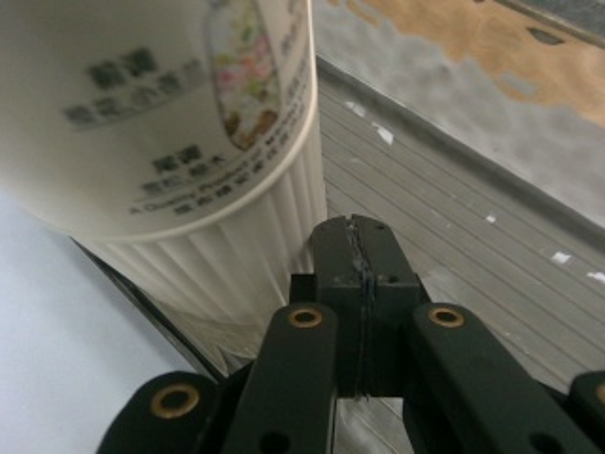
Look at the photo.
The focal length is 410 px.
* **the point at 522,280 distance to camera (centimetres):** 17.0
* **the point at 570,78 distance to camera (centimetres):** 14.2
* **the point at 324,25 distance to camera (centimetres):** 21.7
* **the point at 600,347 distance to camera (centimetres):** 15.6
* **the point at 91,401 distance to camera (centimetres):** 16.4
